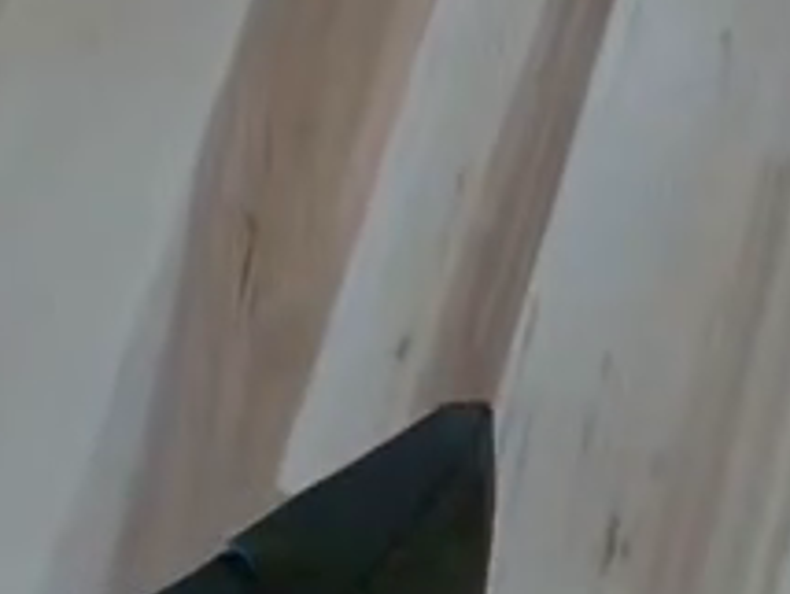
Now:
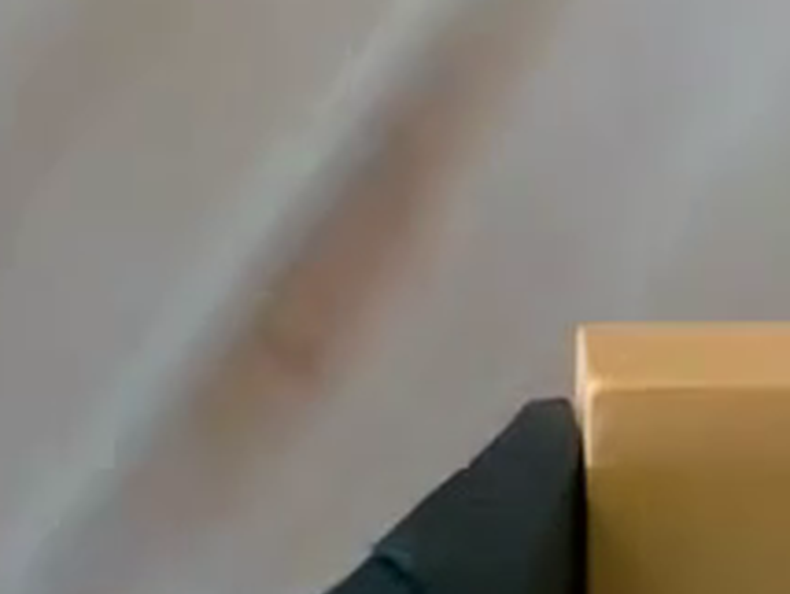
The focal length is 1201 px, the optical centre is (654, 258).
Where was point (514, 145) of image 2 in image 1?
out of view
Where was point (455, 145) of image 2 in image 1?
out of view
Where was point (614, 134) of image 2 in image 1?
out of view
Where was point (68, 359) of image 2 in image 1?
[763, 566]
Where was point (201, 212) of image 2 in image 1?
out of view
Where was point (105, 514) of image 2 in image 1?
out of view
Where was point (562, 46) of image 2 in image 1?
out of view
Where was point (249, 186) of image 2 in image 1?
out of view
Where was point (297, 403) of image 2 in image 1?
out of view
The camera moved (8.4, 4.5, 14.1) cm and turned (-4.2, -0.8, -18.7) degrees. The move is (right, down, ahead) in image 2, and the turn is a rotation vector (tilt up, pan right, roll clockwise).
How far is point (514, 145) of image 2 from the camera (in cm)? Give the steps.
Match in image 1: out of view, so can't triangulate
Estimated depth ~ 16.1 cm
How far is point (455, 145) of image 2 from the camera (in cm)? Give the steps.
Match in image 1: out of view, so can't triangulate
Estimated depth ~ 16.0 cm
